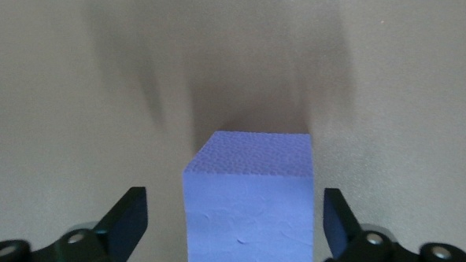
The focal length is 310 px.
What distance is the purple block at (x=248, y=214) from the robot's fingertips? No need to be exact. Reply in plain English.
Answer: Straight-line range from the fingertips to the purple block at (x=248, y=214): 0.03 metres.
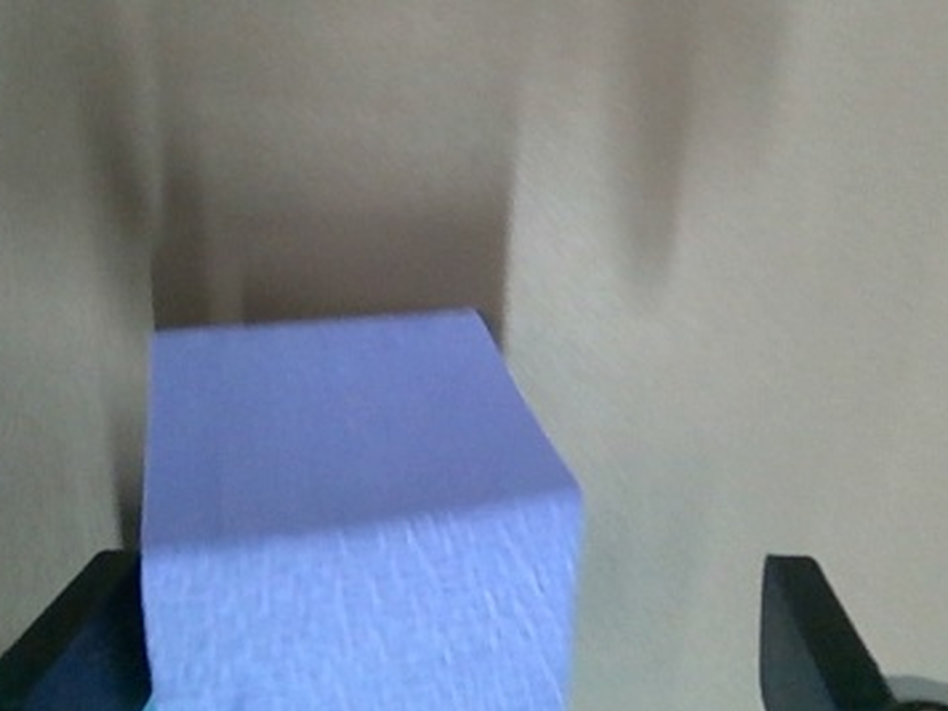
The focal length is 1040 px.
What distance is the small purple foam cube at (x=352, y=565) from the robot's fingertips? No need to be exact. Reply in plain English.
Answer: Straight-line range from the fingertips to the small purple foam cube at (x=352, y=565): 0.04 metres.
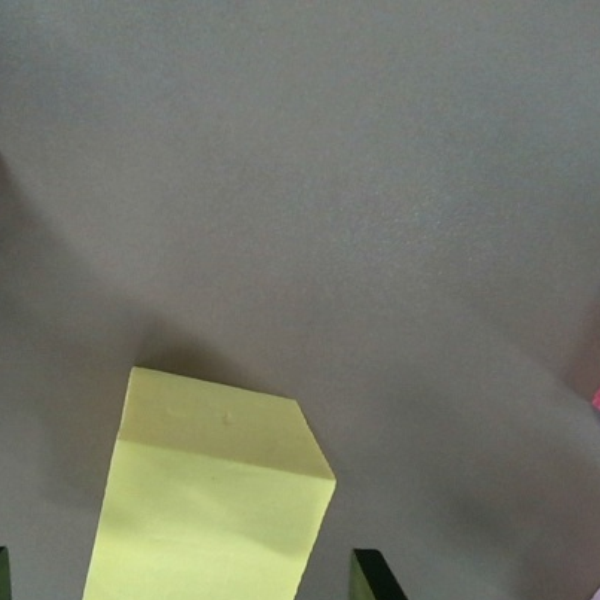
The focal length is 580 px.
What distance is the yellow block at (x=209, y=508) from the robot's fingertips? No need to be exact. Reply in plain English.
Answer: Straight-line range from the fingertips to the yellow block at (x=209, y=508): 0.03 metres.
